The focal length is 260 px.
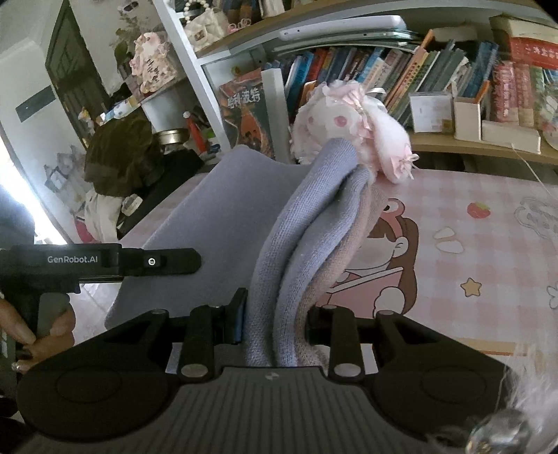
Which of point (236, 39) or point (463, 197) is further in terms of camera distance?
point (236, 39)

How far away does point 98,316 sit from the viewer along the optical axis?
39.5cm

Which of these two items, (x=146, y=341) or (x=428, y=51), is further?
(x=428, y=51)

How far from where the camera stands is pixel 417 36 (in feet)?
1.049

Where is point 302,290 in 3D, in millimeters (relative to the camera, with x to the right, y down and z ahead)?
(12, 21, 94)

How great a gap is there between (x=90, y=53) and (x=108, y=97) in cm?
36.1

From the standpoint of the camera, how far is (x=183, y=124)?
947mm

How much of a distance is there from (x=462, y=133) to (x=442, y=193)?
0.138m

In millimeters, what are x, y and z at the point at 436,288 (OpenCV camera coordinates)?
(175, 58, 227)

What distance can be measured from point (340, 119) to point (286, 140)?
0.539ft

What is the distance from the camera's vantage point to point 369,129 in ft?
1.141

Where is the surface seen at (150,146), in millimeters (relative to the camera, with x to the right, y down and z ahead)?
(-379, -274, 739)

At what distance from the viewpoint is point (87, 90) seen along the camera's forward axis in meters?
1.392

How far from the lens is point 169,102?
0.884m

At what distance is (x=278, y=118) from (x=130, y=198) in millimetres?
491

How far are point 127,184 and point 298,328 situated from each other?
29.99 inches

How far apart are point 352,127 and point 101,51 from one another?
5.206 feet

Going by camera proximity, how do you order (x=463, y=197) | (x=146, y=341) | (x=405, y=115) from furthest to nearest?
(x=405, y=115)
(x=463, y=197)
(x=146, y=341)

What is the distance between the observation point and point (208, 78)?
575 millimetres

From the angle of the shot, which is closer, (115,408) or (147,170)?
(115,408)

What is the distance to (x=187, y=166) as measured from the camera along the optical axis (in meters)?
0.775

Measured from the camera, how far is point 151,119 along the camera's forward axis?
842 millimetres

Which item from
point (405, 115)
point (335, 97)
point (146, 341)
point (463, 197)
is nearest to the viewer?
point (146, 341)
